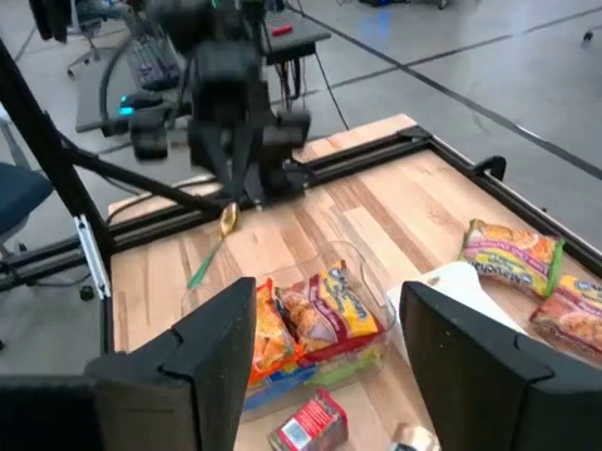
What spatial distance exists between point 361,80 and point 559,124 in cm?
150.0

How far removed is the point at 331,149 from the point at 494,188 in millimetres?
372

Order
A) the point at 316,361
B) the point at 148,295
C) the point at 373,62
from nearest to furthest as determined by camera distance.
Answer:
1. the point at 316,361
2. the point at 148,295
3. the point at 373,62

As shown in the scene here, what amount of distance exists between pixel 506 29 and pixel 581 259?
13.112 feet

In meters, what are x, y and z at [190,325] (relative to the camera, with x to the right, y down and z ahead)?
(-0.021, 0.019, 0.076)

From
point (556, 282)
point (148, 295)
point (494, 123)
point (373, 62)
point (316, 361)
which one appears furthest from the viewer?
point (373, 62)

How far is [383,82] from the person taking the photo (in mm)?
3316

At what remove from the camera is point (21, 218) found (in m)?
1.574

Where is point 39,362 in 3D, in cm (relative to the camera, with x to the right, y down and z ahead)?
(-105.5, 55.4, 160.9)

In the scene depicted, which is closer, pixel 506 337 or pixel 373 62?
pixel 506 337

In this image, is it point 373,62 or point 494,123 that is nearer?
point 494,123

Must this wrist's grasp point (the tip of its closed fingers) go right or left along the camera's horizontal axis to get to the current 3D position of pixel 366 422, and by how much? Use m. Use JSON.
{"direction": "right", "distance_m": 0.073}

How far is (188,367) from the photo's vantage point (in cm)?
6.0

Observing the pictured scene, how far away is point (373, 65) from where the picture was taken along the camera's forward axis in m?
3.579

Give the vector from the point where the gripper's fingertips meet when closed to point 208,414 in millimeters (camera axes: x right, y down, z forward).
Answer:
(-23, 12, -43)

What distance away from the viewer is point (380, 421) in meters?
0.501

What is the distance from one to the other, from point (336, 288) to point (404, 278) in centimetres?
17.2

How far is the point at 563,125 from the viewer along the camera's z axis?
8.311 ft

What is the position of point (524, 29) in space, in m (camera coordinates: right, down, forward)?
(2.062, -1.809, 3.783)

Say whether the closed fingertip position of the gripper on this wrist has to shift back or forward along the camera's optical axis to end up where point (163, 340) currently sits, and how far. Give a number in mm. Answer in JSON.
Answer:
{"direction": "back", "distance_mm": 39}

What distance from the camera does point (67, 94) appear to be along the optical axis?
11.347ft

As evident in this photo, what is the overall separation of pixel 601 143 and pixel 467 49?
1.685 metres

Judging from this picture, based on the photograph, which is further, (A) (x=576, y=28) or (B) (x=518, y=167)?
(A) (x=576, y=28)

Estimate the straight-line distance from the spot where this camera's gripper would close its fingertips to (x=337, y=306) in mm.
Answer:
425

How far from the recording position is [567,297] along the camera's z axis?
0.562 metres

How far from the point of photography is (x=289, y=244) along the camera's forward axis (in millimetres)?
757

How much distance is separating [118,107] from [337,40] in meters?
3.462
